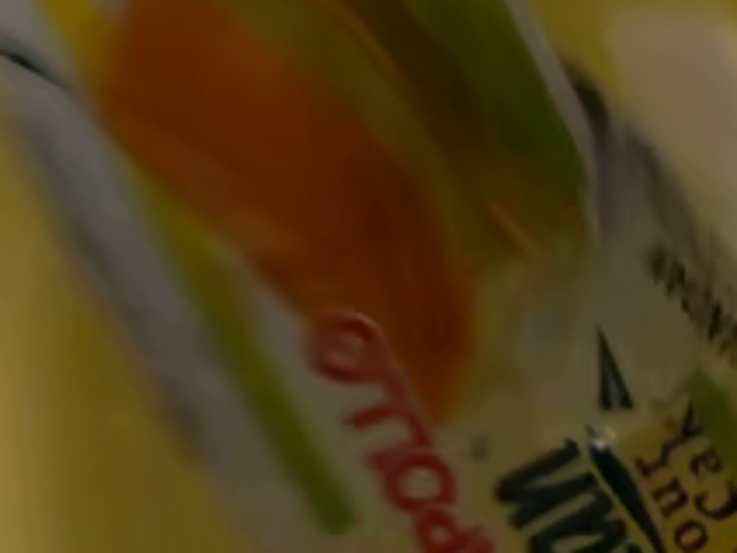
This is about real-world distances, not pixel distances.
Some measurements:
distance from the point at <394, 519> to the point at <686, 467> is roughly 1.2 inches
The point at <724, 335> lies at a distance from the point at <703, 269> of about 0.3 inches.
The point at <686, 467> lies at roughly 4.3 inches from the camera.
